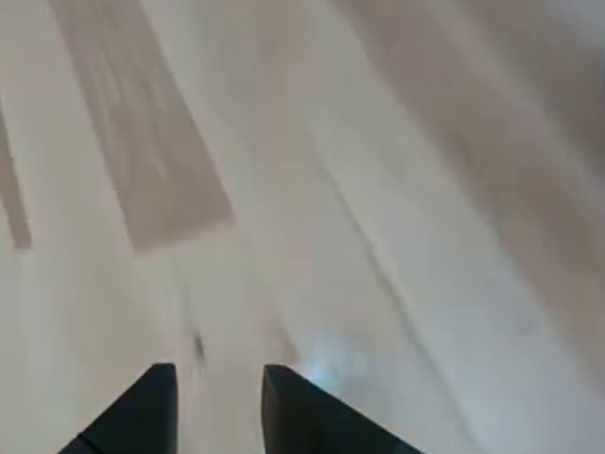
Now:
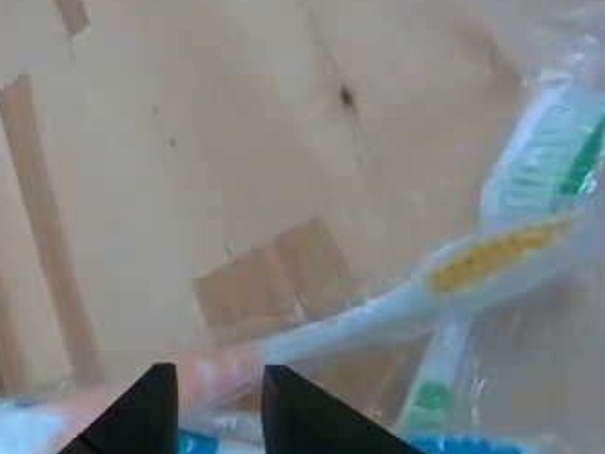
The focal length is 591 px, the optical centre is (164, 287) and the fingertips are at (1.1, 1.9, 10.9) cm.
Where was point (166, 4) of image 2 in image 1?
[90, 250]
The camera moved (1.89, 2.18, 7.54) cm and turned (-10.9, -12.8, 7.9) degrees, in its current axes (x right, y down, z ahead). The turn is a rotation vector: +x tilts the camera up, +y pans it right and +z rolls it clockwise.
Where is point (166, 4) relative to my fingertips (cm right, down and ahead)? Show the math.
Same point in image 1: (90, 250)
Lens distortion: small
Corrected for the turn = (90, 250) rotated by (10.9, 12.8, -7.9) degrees = (210, 136)
Shift in y = 136 - 4 = 132 px
Pixels from centre = 136 - 287 = -151 px
Depth = (focal length * move down - pixels from centre * move ahead) / shift = (591 * 2.18 - (-151) * 7.54) / 132 = (1288.38 - (-1138.54)) / 132 = 2426.92 / 132 = 18.4 cm
Right of the camera = (x - centre x) * depth / focal length = (166 - 164) * 18.4 / 591 = 0.1 cm
Down from the camera = (y - centre y) * depth / focal length = (4 - 287) * 18.4 / 591 = -8.8 cm
Offset = (right, down, depth) - fingertips = (0.1, -8.8, 18.4) - (1.1, 1.9, 10.9) = (-1.0, -10.7, 7.5) cm
Between the fingers? no
